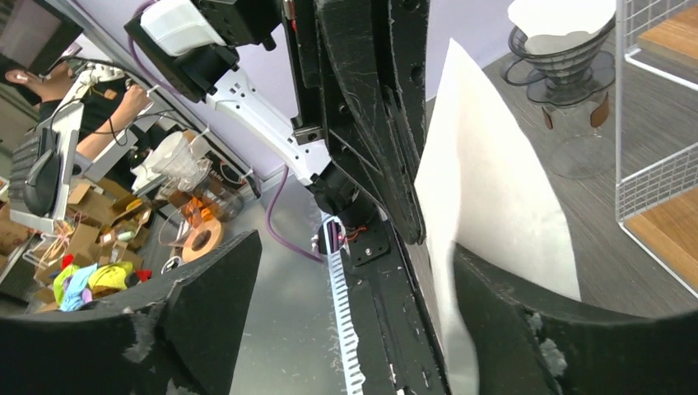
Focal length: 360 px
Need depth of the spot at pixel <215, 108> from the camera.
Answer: 50.8 cm.
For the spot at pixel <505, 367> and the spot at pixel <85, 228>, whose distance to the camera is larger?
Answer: The spot at pixel <85, 228>.
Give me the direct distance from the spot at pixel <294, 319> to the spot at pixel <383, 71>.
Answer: 52.1 cm.
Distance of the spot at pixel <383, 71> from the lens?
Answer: 16.7 cm.
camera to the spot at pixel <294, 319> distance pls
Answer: 60.2 cm.
